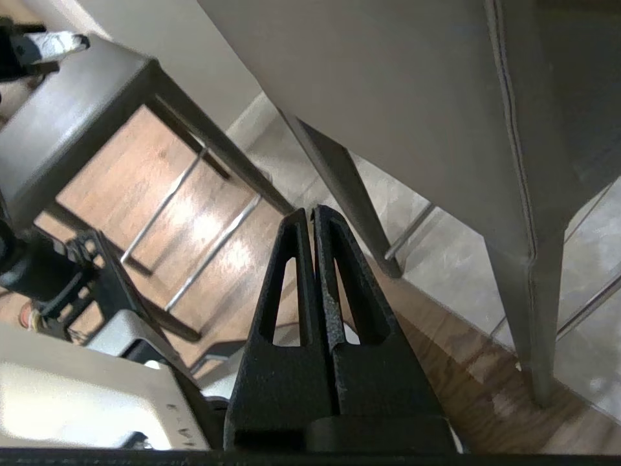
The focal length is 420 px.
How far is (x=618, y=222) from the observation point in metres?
0.781

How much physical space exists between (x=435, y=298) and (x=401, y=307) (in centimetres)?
7.0

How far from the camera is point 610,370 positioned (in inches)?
26.76

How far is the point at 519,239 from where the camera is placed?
0.288 metres

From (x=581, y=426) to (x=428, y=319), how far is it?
28.5cm

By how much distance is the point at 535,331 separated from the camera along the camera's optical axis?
0.421 meters

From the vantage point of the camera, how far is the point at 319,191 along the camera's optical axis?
1125mm

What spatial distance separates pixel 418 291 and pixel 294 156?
0.566 m

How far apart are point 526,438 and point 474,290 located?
0.865ft

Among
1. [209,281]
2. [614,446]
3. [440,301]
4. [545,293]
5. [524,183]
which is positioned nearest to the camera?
[524,183]

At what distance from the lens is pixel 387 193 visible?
1028 mm

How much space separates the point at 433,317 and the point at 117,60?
781mm

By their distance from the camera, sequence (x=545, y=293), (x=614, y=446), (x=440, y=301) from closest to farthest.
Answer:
1. (x=545, y=293)
2. (x=614, y=446)
3. (x=440, y=301)

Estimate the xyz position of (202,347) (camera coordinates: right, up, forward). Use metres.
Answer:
(-0.276, -0.293, 1.056)

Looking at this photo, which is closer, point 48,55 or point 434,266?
point 48,55

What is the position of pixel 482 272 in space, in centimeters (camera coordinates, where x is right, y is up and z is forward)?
(34.0, -7.8, 84.0)

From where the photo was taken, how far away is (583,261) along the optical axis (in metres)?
0.773

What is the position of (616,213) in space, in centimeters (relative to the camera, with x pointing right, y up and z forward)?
(55.9, 3.6, 79.1)

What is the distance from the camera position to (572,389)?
2.258ft

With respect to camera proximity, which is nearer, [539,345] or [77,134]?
[539,345]

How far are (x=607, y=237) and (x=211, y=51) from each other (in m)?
1.189

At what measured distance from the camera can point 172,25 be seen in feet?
4.048

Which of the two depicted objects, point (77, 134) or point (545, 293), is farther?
point (77, 134)
